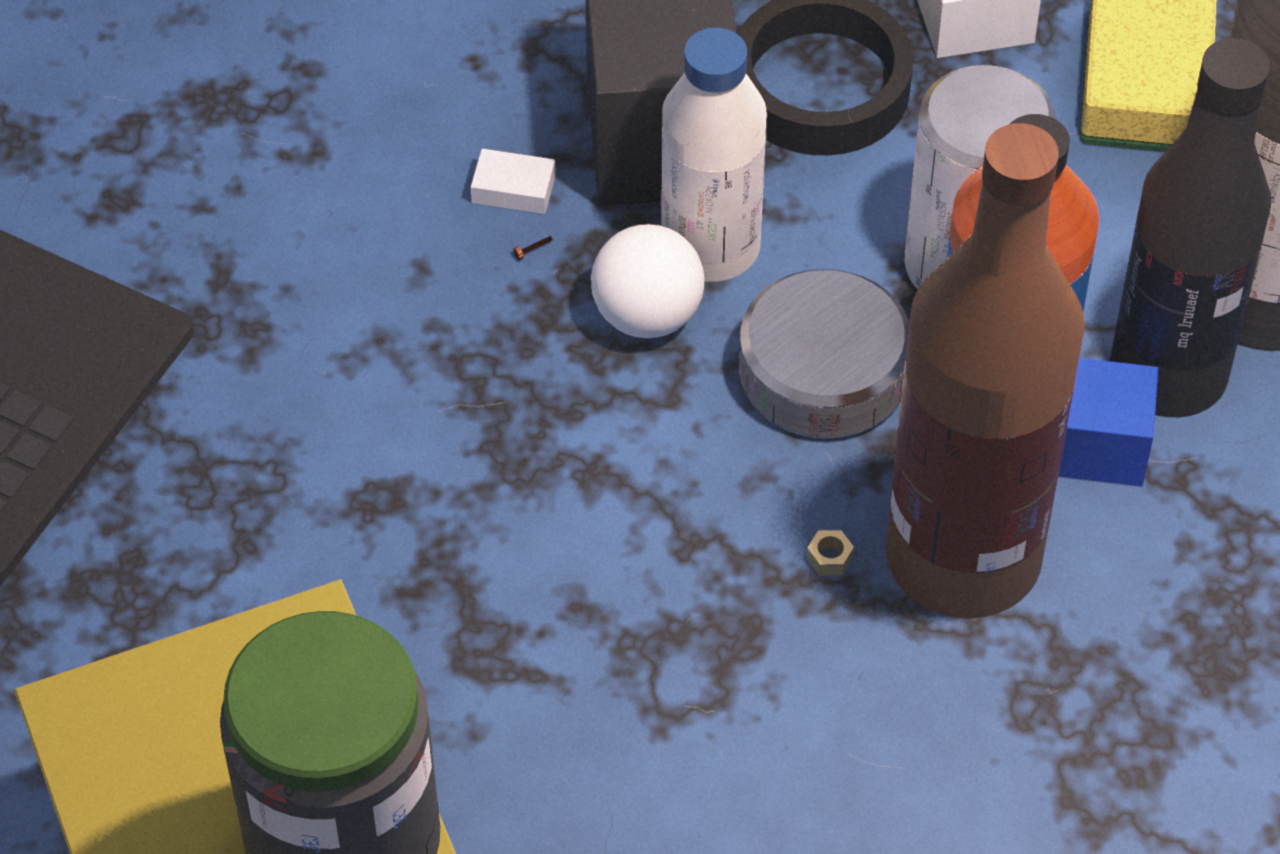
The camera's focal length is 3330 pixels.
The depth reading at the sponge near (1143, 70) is 1.74 meters.
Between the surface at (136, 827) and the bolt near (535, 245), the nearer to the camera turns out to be the surface at (136, 827).
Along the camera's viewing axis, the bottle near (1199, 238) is 1.54 meters out.
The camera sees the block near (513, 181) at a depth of 1.72 meters.
